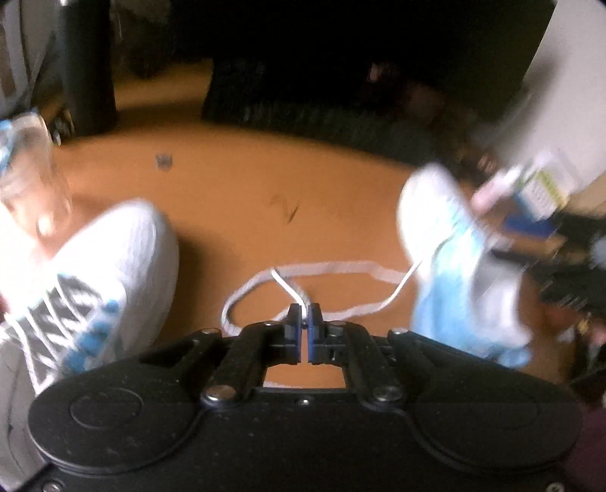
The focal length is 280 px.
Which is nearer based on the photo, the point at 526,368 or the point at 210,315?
the point at 210,315

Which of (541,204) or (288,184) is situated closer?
(288,184)

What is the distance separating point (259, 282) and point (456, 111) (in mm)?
673

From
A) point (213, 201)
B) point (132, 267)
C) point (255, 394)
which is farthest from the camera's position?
point (213, 201)

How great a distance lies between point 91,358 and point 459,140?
0.71 meters

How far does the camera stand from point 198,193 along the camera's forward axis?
27.9 cm

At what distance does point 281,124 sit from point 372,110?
0.554ft

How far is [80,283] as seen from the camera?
0.482 ft

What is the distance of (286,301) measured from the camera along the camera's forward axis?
0.26 metres

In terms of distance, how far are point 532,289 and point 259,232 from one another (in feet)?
1.65

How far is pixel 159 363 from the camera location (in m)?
0.07

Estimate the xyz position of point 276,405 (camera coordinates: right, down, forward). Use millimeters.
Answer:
(-6, 35, 54)

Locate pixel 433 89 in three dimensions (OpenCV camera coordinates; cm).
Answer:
(19.1, -23.2, 34.2)

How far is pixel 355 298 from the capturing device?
11.11 inches

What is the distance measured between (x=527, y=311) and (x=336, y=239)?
1.244 ft

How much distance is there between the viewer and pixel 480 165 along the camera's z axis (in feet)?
1.53

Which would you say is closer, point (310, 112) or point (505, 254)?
point (505, 254)

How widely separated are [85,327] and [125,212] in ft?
0.33

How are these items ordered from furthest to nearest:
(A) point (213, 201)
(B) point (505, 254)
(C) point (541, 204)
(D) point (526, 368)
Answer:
(C) point (541, 204) → (D) point (526, 368) → (A) point (213, 201) → (B) point (505, 254)

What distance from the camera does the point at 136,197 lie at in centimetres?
25.4

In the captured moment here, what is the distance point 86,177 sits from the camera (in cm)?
24.1

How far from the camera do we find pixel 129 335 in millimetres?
157

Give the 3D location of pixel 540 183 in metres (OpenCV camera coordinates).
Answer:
(0.510, -0.133, 0.440)
